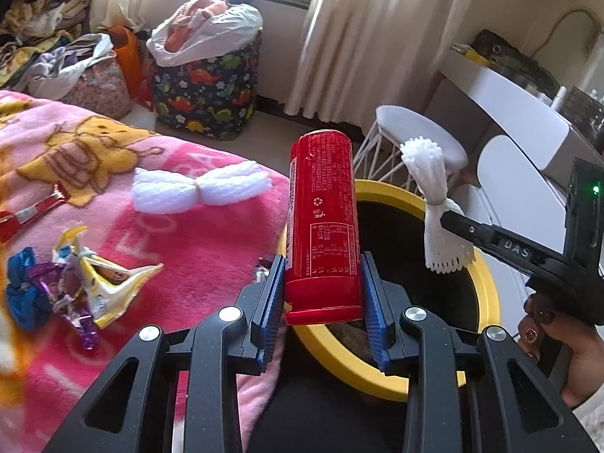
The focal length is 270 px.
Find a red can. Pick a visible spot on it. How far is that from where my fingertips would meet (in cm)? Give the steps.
Where the fingertips would meet: at (318, 270), depth ≈ 13.1 cm
Red can: at (323, 274), depth ≈ 9.6 cm
Ahead = object depth - fingertip depth = 9.6 - 13.1 = -3.5 cm
Right of the fingertips ≈ 0.2 cm
Down from the fingertips ≈ -0.8 cm
Distance = √(ahead² + right² + down²) = √((-3.5)² + 0.2² + (-0.8)²) = 3.6 cm
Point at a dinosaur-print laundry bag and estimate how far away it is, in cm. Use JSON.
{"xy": [208, 97], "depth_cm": 101.0}
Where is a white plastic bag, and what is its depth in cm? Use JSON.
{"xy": [232, 29], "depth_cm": 85.9}
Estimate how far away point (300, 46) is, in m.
1.189
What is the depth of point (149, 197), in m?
0.215
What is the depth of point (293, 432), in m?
0.147
